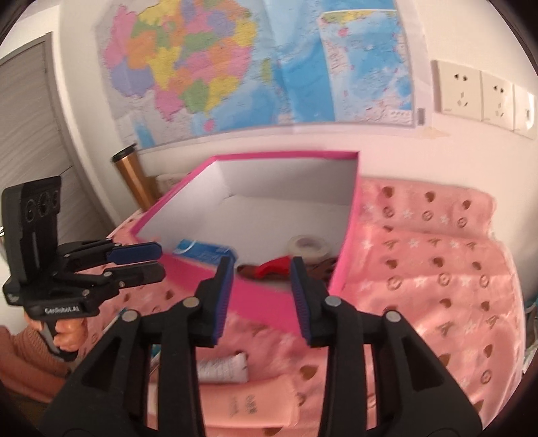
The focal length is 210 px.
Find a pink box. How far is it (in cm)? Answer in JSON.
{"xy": [245, 202], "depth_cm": 43.6}
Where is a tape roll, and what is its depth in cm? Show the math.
Position in the image: (314, 249)
Endpoints: (287, 247), (330, 252)
Size in the image = √((330 - 287)² + (252 - 247)²) = 43 px
Actual size ≈ 6.0 cm
Depth = focal length × actual size / size in the image = 210 × 6.0 / 43 = 29.3 cm
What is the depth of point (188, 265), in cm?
19.3
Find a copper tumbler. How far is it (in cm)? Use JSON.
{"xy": [126, 161], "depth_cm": 45.9}
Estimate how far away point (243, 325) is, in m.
0.227
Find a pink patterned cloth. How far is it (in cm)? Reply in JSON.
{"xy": [428, 260], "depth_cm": 21.5}
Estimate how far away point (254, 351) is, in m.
0.195
